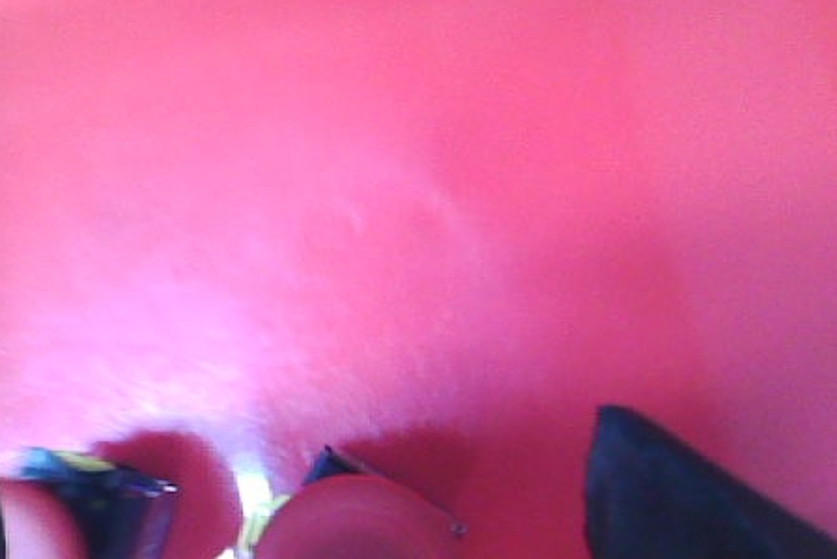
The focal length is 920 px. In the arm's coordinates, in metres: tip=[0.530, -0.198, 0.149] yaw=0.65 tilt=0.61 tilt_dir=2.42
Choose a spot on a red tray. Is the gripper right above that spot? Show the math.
Red tray: pixel (262, 139)
Where the gripper would land: (343, 484)
Error right in the picture ≈ -0.027 m
Error up in the picture ≈ 0.091 m
Picture right, in the arm's axes = (cos(yaw), sin(yaw)) = (cos(0.65), sin(0.65)) = (0.796, 0.605)
Picture up, in the arm's axes = (-sin(yaw), cos(yaw)) = (-0.605, 0.796)
Move = error right × picture right + error up × picture up = -0.027 × (0.796, 0.605) + 0.091 × (-0.605, 0.796) = (-0.077, 0.056) m
New position = tip + move = (0.530, -0.198) + (-0.077, 0.056) = (0.453, -0.142) m
Length of the move = √((-0.077)² + 0.056²) = 0.095 m
Lined up (within 0.02 m)? 0.095 ≥ 0.02, so no
